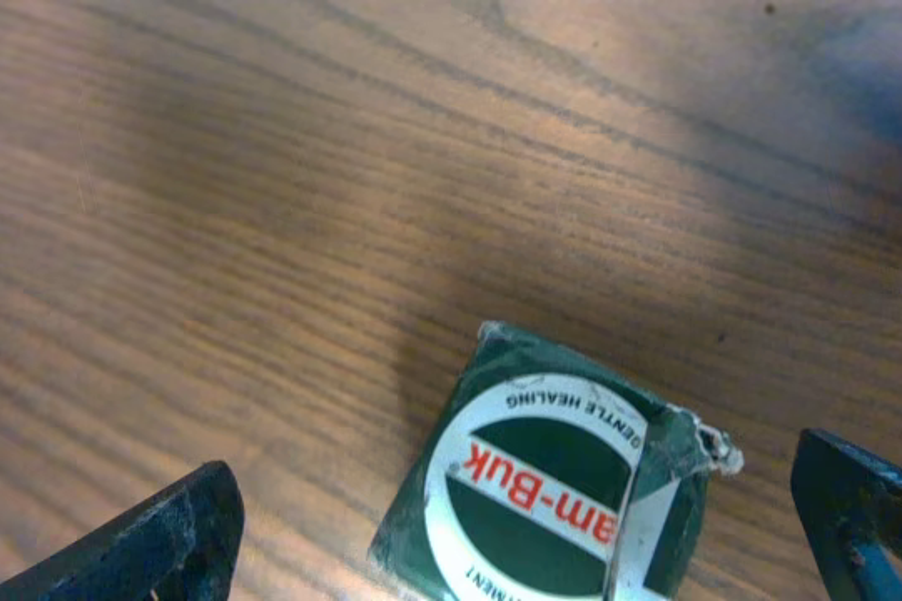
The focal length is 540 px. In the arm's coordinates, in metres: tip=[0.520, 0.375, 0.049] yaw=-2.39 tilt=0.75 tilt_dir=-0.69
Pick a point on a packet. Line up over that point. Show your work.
Packet: at (547, 510)
Spot straight below the gripper: (511, 493)
Gap right in the image ≈ 0.008 m
Gap up in the image ≈ -0.003 m
Image right, in the arm's axes = (cos(yaw), sin(yaw)) = (cos(-2.39), sin(-2.39)) = (-0.731, -0.683)
Image up, in the arm's axes = (-sin(yaw), cos(yaw)) = (0.683, -0.731)
Move = gap right * image right + gap up * image up = 0.008 * (-0.731, -0.683) + (-0.003) * (0.683, -0.731) = (-0.008, -0.003) m
New position = tip + move = (0.520, 0.375) + (-0.008, -0.003) = (0.512, 0.372) m
Distance to move = sqrt((-0.008)^2 + (-0.003)^2) = 0.009 m
Lined up before the move (within 0.02 m)? 0.009 < 0.02, so yes
